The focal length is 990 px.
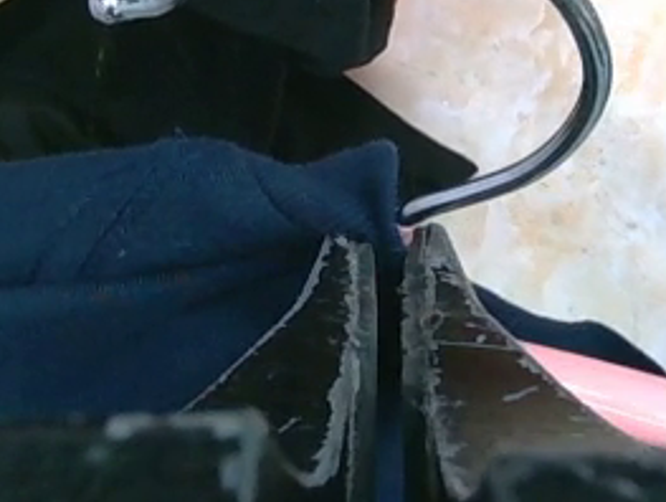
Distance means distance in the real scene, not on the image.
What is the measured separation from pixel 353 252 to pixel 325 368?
0.040m

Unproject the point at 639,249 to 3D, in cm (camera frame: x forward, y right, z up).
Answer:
(52.3, 16.4, 0.1)

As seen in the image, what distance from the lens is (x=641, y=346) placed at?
0.504 m

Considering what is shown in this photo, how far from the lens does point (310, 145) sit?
53.8cm

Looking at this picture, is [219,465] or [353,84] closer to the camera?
[219,465]

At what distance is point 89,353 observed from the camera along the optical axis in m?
0.180

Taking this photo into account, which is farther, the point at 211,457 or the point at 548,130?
the point at 548,130

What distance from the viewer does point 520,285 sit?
1.705 feet

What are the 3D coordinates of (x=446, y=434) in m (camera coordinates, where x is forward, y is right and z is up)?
(0.076, 0.009, -0.014)

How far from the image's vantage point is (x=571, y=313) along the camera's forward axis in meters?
0.513

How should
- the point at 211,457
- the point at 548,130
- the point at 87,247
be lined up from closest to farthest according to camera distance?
the point at 211,457, the point at 87,247, the point at 548,130

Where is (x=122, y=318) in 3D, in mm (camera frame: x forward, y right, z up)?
(176, -36, -11)

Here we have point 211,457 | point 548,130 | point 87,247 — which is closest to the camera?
point 211,457

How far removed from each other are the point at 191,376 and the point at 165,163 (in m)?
0.037

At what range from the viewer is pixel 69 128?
50.1cm

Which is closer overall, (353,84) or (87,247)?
(87,247)

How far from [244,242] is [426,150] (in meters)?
0.387

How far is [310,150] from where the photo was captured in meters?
0.537

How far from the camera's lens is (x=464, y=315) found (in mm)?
107

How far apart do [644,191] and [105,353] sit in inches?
16.42

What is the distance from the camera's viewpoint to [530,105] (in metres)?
0.561

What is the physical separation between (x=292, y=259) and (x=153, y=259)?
1.04 inches

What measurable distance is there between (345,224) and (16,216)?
2.70 inches
